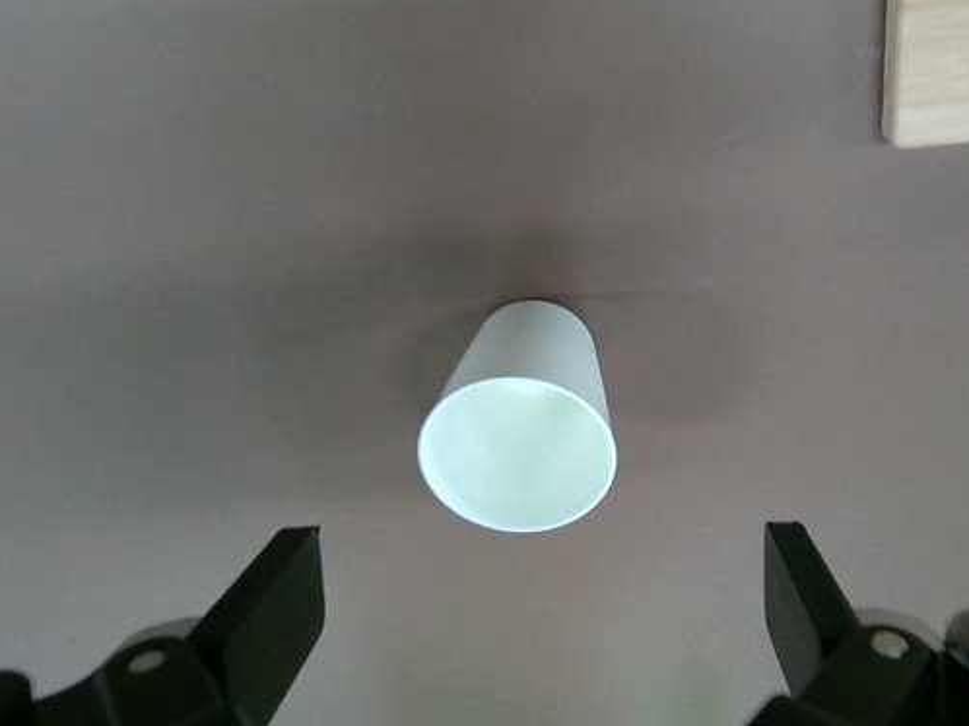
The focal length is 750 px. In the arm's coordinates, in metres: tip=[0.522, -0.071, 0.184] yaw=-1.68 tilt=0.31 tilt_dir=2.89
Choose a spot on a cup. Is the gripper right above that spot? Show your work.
Cup: pixel (517, 453)
Where the gripper would land: (583, 223)
Gap right in the picture: about -0.028 m
Gap up in the picture: about -0.092 m
Picture right, in the arm's axes = (cos(yaw), sin(yaw)) = (cos(-1.68), sin(-1.68)) = (-0.109, -0.994)
Picture up, in the arm's axes = (-sin(yaw), cos(yaw)) = (0.994, -0.109)
Move = gap right * picture right + gap up * picture up = -0.028 * (-0.109, -0.994) + (-0.092) * (0.994, -0.109) = (-0.088, 0.038) m
New position = tip + move = (0.522, -0.071) + (-0.088, 0.038) = (0.434, -0.033) m
Length of the move = sqrt((-0.088)^2 + 0.038^2) = 0.096 m
Lined up (within 0.02 m)? 0.096 >= 0.02, so no
